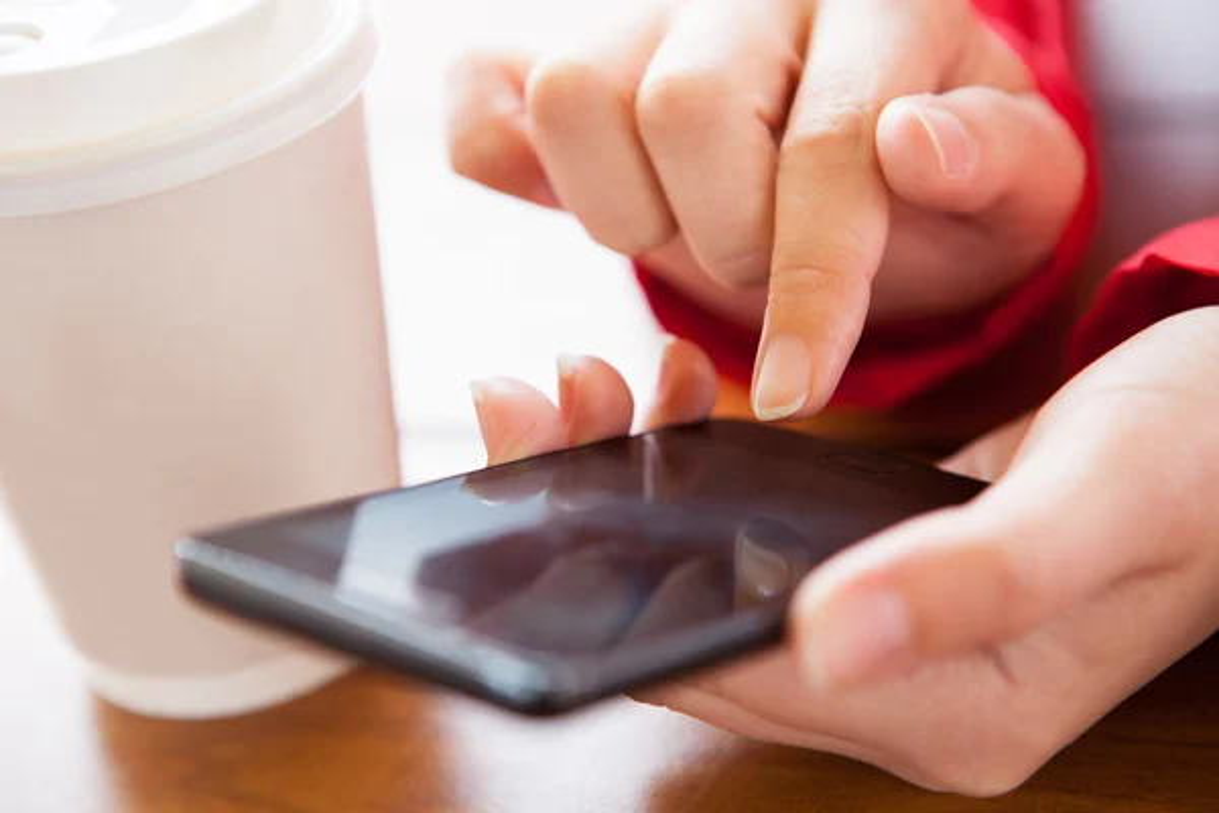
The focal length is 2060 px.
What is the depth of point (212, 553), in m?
0.28
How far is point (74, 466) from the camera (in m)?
0.36
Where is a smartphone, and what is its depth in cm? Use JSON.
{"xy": [567, 561], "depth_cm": 29.8}
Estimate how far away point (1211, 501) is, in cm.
32.7
